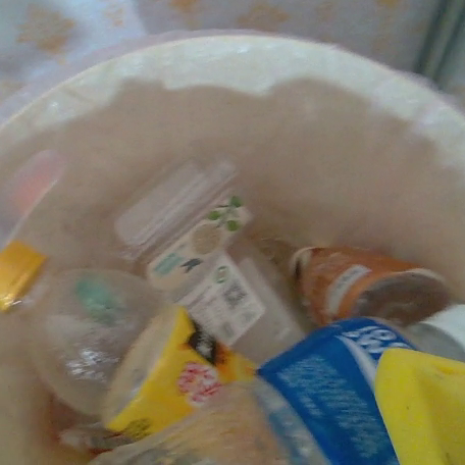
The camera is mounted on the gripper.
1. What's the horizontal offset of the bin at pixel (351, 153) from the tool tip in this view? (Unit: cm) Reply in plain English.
Compared with the fingertips, the bin at pixel (351, 153) sits off to the side by 10.5 cm to the right.
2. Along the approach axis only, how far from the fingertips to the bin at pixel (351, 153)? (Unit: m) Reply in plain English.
Ignoring sideways offset, the bin at pixel (351, 153) is ahead of the fingertips along the gripper's pointing direction by 0.163 m.
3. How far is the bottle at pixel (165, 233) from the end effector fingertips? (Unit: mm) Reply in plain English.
Measured at the fingertips, my distance to the bottle at pixel (165, 233) is 166 mm.
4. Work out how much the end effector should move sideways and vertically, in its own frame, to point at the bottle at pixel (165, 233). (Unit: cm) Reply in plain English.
The sideways and vertical offset from the gripper's axis to the bottle at pixel (165, 233) is 0.7 cm to the left and 4.9 cm down.
